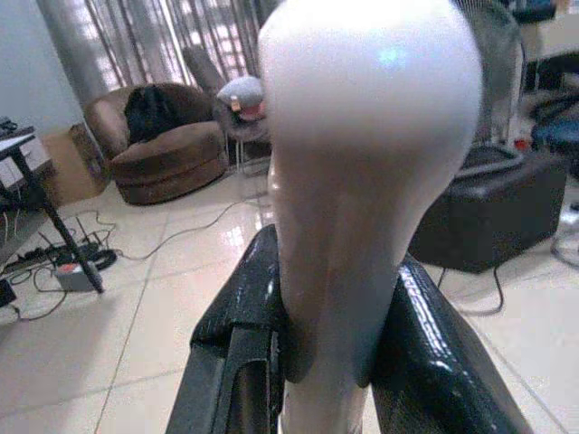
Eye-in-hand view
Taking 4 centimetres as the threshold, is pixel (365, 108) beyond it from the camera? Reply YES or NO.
YES
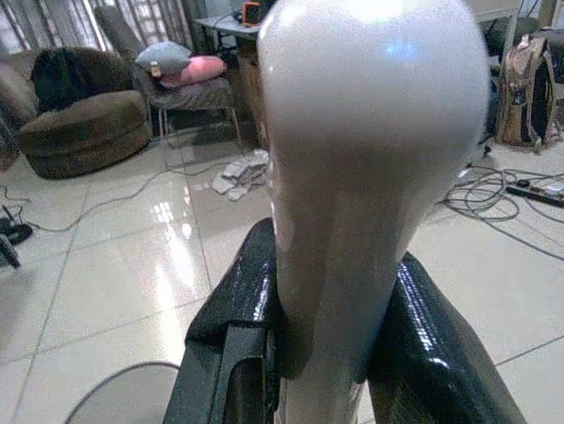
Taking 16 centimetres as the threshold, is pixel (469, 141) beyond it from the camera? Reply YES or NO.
NO
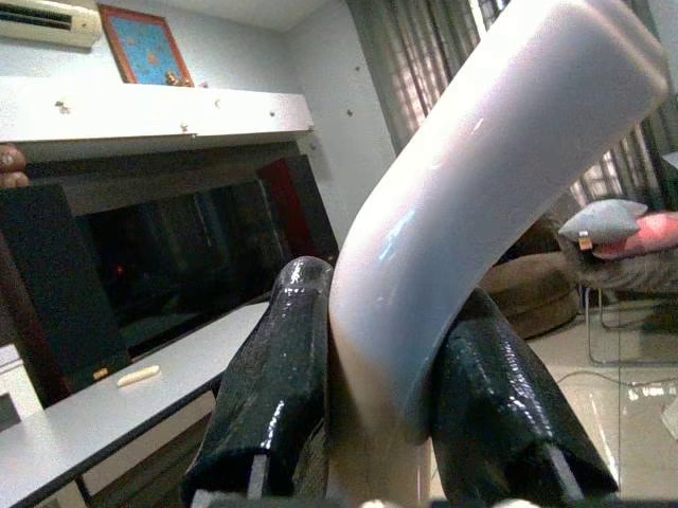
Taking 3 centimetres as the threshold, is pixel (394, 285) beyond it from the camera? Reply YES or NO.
YES
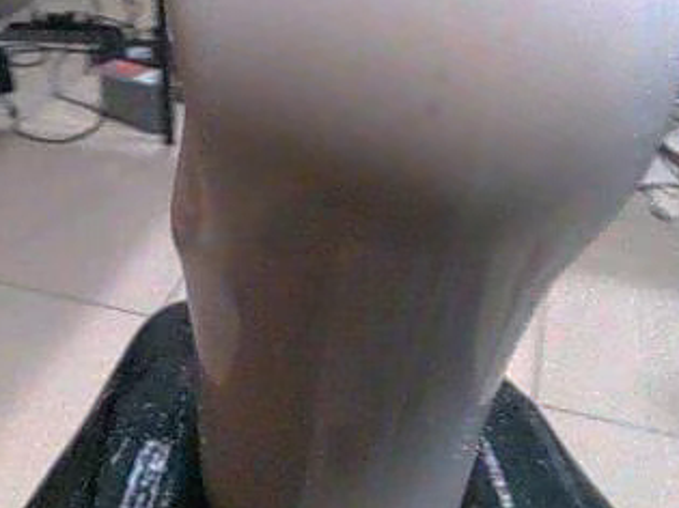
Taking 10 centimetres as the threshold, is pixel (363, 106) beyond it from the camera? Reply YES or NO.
NO
